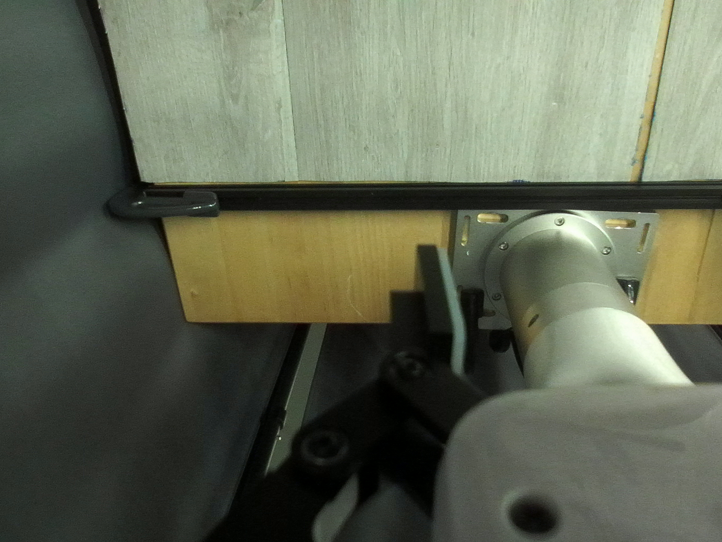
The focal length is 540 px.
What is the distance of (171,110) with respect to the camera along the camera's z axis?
48.5cm

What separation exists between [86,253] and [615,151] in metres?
0.459

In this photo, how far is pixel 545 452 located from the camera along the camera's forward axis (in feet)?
0.237

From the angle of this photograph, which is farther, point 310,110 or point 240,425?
point 240,425

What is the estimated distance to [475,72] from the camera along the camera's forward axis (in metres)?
0.448

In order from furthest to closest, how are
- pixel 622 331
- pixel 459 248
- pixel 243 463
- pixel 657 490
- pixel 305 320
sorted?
pixel 243 463 → pixel 305 320 → pixel 459 248 → pixel 622 331 → pixel 657 490

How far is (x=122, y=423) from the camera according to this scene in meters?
0.464

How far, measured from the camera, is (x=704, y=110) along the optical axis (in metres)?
0.446

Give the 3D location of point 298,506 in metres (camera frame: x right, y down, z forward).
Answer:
(-0.010, 0.039, 0.090)

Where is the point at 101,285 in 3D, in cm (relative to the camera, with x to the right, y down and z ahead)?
(-22.0, 1.3, 46.5)

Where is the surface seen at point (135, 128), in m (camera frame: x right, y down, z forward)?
(-0.204, -0.129, 0.495)

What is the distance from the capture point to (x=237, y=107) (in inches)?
18.81

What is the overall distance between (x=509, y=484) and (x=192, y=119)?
47.7cm

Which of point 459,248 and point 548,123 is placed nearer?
point 548,123

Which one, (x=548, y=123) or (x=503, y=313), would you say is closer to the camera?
(x=548, y=123)

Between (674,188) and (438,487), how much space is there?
1.568 ft

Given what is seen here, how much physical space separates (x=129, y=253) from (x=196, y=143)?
11.9 cm

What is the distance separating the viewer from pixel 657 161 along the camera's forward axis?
1.535 ft

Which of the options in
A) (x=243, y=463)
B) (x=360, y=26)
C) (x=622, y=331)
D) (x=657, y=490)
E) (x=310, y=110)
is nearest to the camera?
(x=657, y=490)

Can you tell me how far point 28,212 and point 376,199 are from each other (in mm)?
272

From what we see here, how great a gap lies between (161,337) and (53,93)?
9.20 inches

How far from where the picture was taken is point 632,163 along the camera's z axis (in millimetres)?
470

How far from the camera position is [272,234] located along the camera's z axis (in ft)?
1.745
